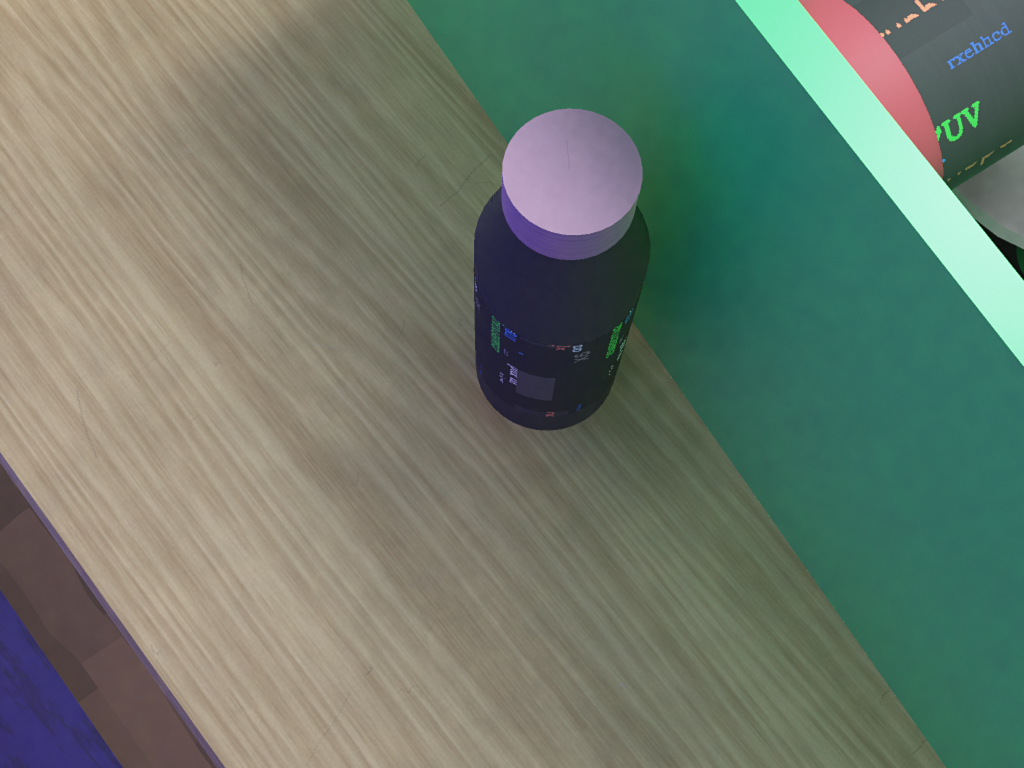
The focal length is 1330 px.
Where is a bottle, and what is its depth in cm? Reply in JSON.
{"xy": [559, 269], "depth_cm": 29.6}
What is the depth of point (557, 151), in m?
0.284
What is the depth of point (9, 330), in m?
0.402
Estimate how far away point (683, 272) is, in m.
0.345
